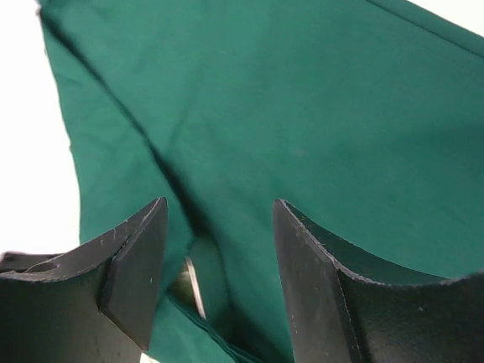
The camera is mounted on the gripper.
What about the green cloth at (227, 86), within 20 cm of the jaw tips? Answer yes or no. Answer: yes
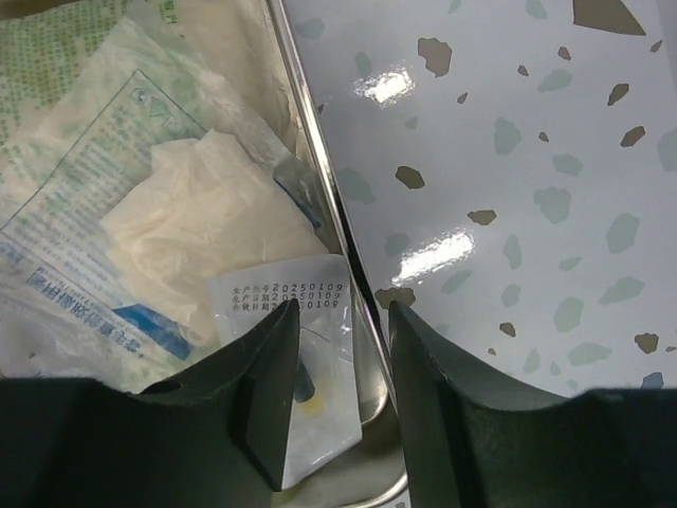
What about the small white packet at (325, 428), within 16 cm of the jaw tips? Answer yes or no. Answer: yes
